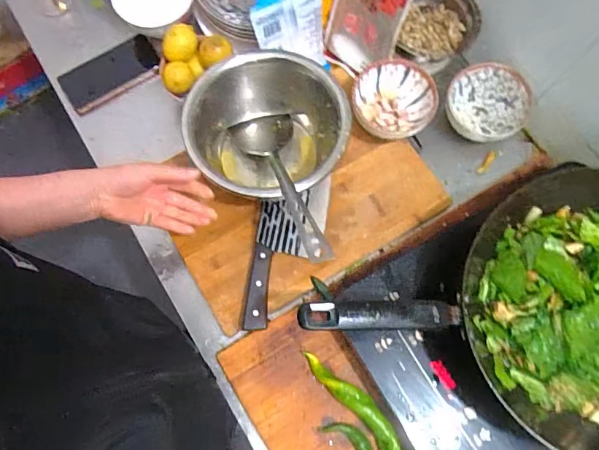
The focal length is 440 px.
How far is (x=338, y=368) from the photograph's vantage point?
0.59 metres

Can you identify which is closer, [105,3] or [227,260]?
[227,260]

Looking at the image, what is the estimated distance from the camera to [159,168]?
19.48 inches

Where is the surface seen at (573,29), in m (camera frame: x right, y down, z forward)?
(0.339, -0.240, 0.597)

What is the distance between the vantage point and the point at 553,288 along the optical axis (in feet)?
1.66

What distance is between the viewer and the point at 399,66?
669 mm

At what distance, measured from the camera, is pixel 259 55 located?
618 mm

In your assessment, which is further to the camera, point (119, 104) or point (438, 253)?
point (119, 104)

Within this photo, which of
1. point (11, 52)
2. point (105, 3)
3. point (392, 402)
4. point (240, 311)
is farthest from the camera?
point (11, 52)

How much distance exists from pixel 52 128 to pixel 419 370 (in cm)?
156.7

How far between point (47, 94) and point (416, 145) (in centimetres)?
135.6

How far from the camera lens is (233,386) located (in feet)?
1.84

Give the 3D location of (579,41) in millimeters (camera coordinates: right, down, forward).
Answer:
(347, -226, 597)

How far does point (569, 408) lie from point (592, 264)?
162 mm

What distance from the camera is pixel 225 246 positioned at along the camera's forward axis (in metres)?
0.62

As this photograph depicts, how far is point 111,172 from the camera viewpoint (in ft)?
1.57

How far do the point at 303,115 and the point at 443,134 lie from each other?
0.742 feet

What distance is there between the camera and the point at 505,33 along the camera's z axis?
66.7 centimetres

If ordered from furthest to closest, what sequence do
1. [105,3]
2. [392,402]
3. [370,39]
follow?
[105,3] → [370,39] → [392,402]

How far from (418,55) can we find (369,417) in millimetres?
510

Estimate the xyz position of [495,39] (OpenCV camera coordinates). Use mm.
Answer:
(279, -264, 680)

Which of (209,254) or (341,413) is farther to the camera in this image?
(209,254)

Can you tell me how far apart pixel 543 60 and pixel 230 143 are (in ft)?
1.48
